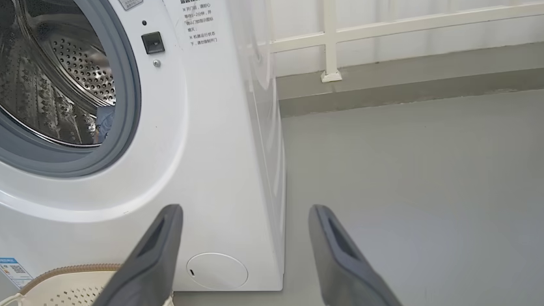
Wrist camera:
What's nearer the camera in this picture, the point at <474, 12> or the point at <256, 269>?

the point at <256, 269>

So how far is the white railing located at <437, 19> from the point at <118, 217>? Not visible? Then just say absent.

~1.091 metres

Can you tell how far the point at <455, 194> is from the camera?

~0.719 metres

